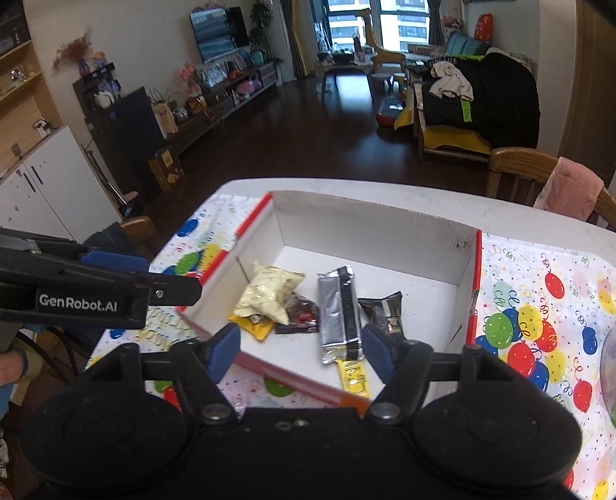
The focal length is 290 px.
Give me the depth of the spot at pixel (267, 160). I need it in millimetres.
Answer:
2207 millimetres
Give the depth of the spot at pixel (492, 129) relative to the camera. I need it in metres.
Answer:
1.349 metres
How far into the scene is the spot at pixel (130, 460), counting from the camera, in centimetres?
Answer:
3.6 centimetres
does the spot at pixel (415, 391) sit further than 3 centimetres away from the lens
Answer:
Yes
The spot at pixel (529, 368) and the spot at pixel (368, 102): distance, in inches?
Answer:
127.5 inches
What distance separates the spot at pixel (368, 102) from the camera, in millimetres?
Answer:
2813 millimetres
